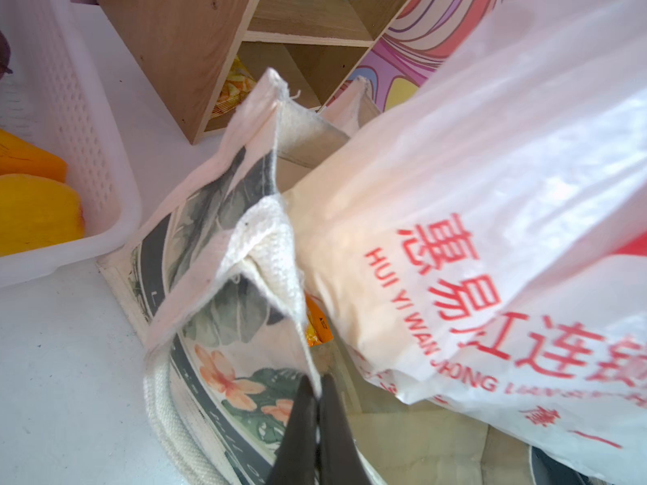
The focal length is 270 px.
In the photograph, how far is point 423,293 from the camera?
10.8cm

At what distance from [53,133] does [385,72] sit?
0.581 meters

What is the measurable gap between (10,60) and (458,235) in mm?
452

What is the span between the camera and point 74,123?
0.241 m

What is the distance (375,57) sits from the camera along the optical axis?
59.6 centimetres

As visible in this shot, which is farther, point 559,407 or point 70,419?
point 70,419

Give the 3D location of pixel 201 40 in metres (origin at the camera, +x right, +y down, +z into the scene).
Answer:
(-0.133, -0.206, 0.289)

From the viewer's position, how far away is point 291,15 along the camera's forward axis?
1.104ft

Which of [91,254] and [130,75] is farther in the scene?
[130,75]

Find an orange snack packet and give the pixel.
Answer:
(315, 327)

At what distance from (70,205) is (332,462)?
0.303m

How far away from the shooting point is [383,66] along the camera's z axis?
59.5 cm

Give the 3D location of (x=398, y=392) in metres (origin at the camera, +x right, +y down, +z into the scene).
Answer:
(0.038, 0.071, 0.140)

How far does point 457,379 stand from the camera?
0.414 feet

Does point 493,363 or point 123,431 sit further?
point 123,431

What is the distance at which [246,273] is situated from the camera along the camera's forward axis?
0.083 m

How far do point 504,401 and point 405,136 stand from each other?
118 mm

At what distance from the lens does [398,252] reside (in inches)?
4.04
